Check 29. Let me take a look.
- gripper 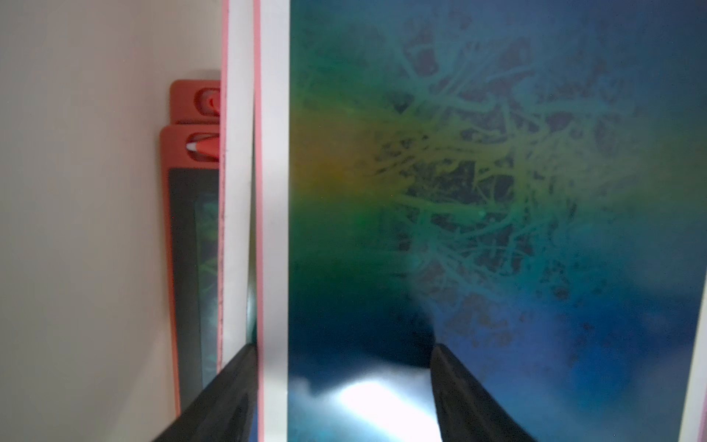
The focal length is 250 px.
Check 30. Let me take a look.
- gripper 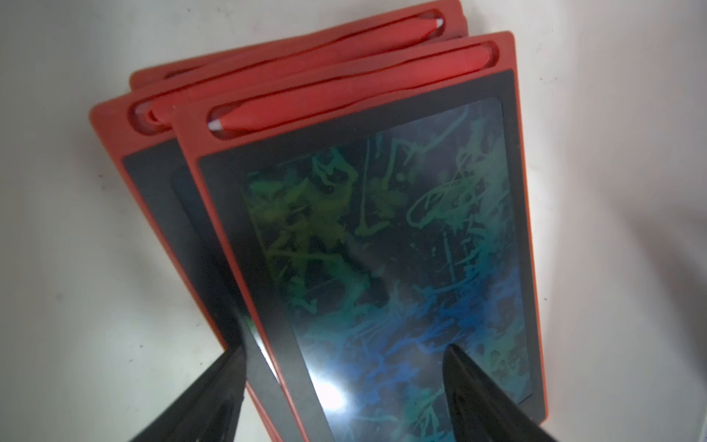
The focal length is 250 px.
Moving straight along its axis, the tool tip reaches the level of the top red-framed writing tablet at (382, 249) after one inch.
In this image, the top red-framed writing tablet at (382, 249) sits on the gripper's right.
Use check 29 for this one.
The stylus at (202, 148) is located four inches from the end effector's fingertips.
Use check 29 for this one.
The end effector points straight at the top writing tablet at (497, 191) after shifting two inches to the right and two inches up.
